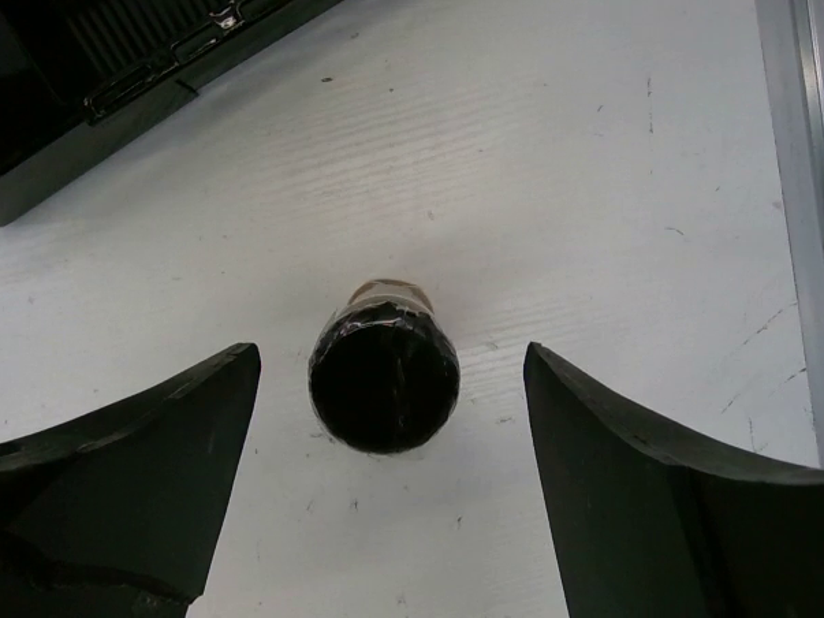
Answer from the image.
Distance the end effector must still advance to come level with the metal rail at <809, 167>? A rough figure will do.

~13 cm

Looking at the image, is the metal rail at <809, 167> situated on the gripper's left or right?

right

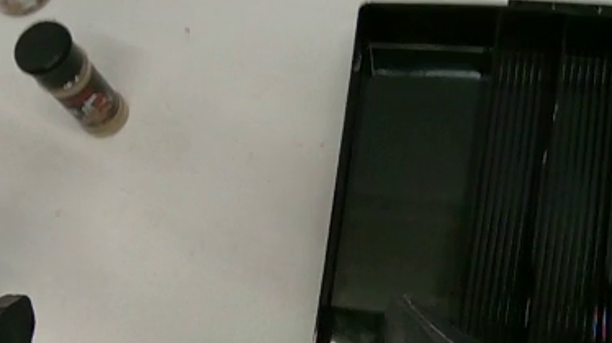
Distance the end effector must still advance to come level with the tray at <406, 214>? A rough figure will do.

~21 cm

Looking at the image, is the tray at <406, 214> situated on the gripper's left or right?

right

